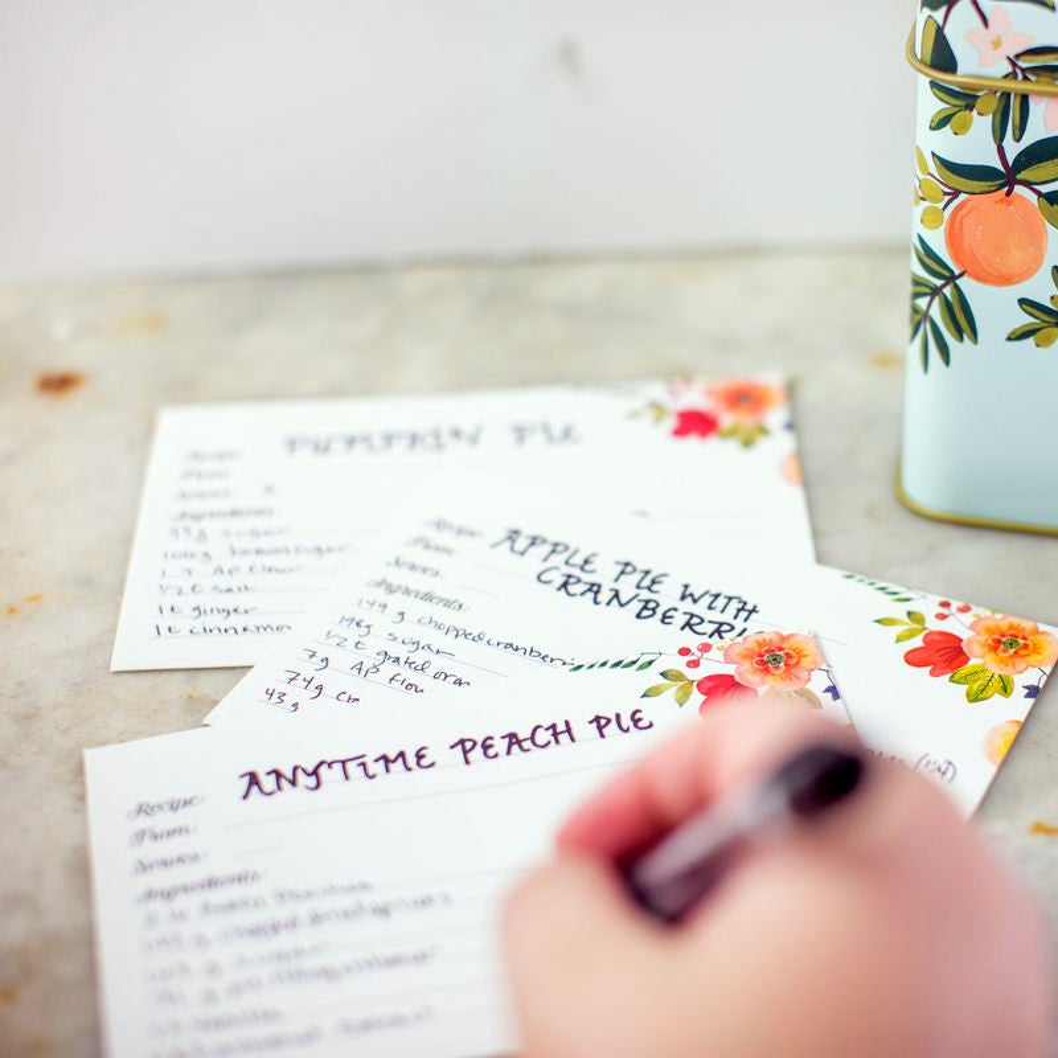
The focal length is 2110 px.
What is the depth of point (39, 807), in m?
0.367
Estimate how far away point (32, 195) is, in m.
0.503
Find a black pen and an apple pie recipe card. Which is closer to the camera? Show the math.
Black pen: at (738, 828), depth ≈ 29.1 cm
Apple pie recipe card: at (651, 615), depth ≈ 40.6 cm
Depths: 29.1 < 40.6
Closer to the camera: black pen
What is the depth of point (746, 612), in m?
0.406
